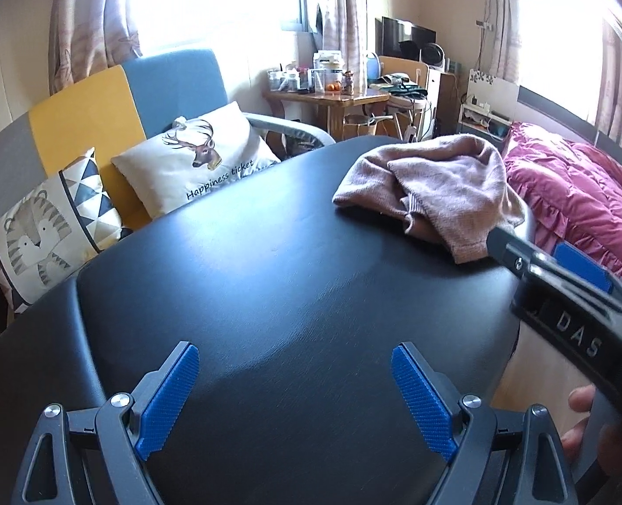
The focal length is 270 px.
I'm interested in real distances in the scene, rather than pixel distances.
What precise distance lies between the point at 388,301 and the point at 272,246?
0.174 metres

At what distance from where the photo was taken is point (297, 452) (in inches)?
7.31

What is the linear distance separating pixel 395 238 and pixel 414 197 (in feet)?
0.222

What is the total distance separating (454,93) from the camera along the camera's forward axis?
6.578 feet

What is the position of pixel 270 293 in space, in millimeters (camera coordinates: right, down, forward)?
(-48, 48, 315)

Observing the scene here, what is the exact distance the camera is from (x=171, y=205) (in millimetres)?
697

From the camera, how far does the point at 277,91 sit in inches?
48.16

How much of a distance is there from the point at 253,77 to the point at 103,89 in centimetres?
81.6

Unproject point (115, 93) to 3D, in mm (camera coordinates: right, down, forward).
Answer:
(-618, -536, 590)

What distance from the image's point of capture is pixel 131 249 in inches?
14.87

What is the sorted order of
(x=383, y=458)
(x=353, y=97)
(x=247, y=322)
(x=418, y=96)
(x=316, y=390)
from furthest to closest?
1. (x=418, y=96)
2. (x=353, y=97)
3. (x=247, y=322)
4. (x=316, y=390)
5. (x=383, y=458)

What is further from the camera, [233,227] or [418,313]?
[233,227]

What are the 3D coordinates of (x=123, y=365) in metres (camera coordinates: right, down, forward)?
(-0.215, 0.128, 0.235)

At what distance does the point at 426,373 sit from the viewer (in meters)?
0.088

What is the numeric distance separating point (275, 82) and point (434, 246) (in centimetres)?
125.6

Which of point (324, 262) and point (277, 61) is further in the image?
point (277, 61)

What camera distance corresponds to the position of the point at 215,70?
83.3 cm

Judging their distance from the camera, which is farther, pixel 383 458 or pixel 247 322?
pixel 247 322

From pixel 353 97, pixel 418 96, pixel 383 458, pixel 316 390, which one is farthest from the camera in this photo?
pixel 418 96

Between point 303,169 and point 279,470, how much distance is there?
0.521 metres

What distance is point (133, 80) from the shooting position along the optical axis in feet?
2.032

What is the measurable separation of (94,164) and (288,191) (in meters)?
0.631

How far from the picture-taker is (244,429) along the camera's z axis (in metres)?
0.200
